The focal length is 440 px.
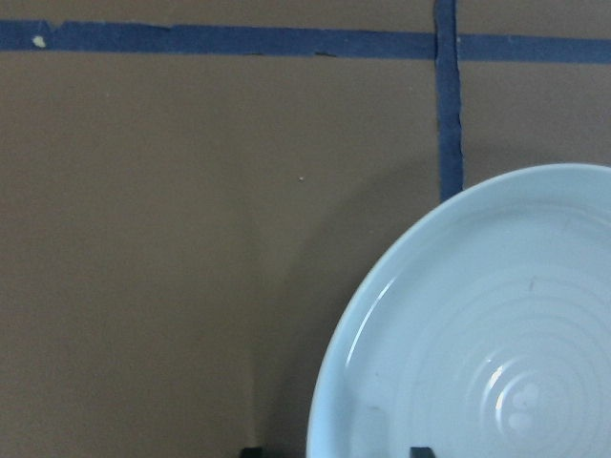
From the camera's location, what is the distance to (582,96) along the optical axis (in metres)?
0.18

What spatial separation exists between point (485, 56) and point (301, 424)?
0.498ft

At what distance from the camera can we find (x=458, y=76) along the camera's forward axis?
0.545ft

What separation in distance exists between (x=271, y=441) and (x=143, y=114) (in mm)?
120

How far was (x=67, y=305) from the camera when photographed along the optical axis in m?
0.14

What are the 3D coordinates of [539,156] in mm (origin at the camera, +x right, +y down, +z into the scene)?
(92, -29, 174)

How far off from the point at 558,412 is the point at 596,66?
137 millimetres

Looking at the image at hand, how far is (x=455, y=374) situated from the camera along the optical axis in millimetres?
160

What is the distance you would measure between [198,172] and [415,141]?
0.259ft

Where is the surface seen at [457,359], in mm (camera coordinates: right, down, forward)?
(55, 46, 160)

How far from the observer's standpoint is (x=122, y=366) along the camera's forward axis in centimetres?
14.6

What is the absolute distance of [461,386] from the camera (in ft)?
0.53

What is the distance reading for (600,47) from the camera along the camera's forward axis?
177 mm

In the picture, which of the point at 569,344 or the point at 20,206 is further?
the point at 569,344

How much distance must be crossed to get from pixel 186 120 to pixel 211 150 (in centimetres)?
1.3

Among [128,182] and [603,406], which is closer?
[128,182]

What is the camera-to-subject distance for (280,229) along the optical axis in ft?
0.51

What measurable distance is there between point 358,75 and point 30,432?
0.532 feet

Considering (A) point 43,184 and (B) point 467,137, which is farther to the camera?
(B) point 467,137

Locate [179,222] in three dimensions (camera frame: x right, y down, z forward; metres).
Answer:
(-0.043, -0.003, 0.149)

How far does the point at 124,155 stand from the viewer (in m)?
0.14
